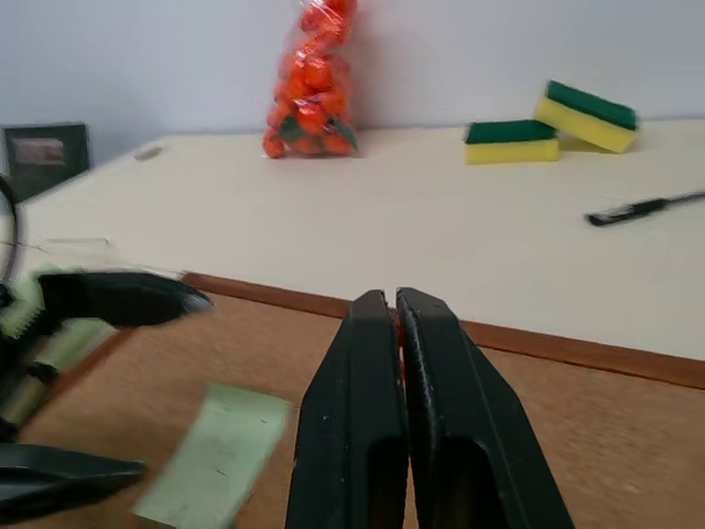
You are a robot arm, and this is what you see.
What's the camera depth reading for point [466, 355]? In centimeters, please. Leave out the unit. Answer: 7.2
Point [420, 279] is how far from the camera? In centimeters, please. Leave out the unit. Answer: 33.1
Please tell me whether point [610, 405] or point [101, 338] is farther from the camera. Answer: point [101, 338]
Roughly how far is point [420, 279] from point [466, 355] in the actual scene? In centimeters, please. Leave out the unit. Answer: 26.1
What distance separates point [86, 273] from point [101, 338]? In centimeters, please. Leave out the unit. Answer: 17.8
How far from point [609, 225] is point [342, 166]? In centimeters, please. Leave out the unit. Answer: 32.3
